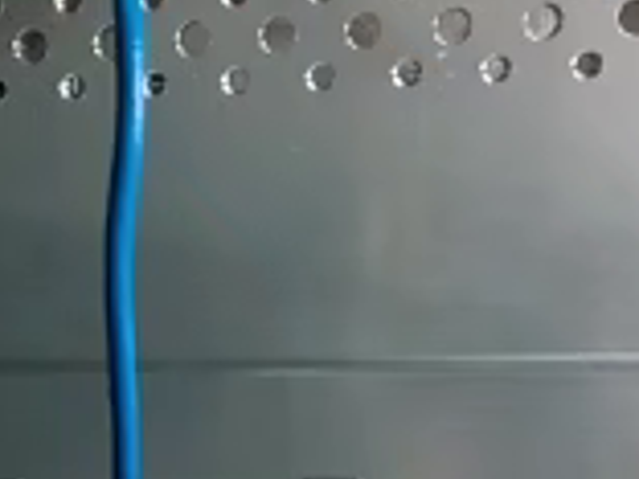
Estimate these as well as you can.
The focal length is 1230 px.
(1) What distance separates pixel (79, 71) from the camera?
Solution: 0.302 m.
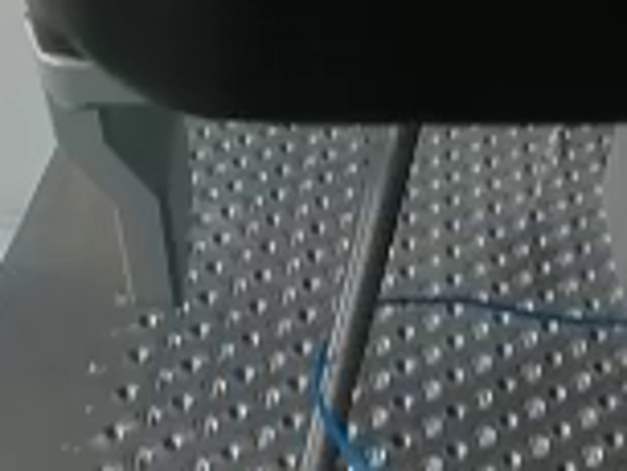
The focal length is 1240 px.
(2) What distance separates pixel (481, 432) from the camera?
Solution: 0.459 m.
